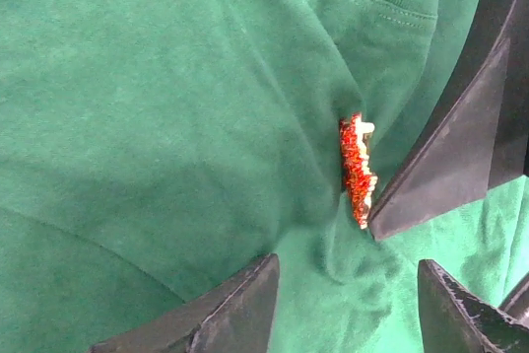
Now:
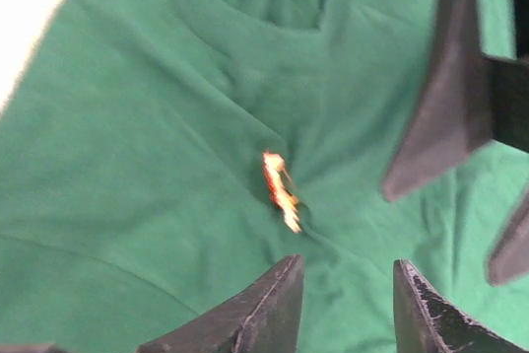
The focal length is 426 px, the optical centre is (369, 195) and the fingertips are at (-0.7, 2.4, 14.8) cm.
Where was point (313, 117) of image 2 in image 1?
[407, 78]
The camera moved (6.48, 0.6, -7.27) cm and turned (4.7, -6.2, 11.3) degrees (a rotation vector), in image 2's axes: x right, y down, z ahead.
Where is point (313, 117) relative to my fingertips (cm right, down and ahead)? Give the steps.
In image 1: (407, 78)
Lens distortion: small
Without the rotation = (407, 78) rotated by (-4.7, 6.2, -11.3) degrees = (432, 104)
Parallax in x = 432 - 313 = 119 px
Pixels from centre = 432 - 369 = 63 px
Depth = (focal length * move right - pixels from centre * move ahead) / parallax = (426 * 6.48 - 63 * (-7.27)) / 119 = (2760.48 - (-458.01)) / 119 = 3218.49 / 119 = 27.0 cm
Right of the camera = (x - centre x) * depth / focal length = (313 - 369) * 27.0 / 426 = -3.5 cm
Down from the camera = (y - centre y) * depth / focal length = (117 - 195) * 27.0 / 426 = -4.9 cm
From the fingertips = (right, down, depth) - fingertips = (-3.5, -4.9, 27.0) - (-0.7, 2.4, 14.8) = (-2.8, -7.3, 12.2) cm
Would closing now pinch that exact spot? no
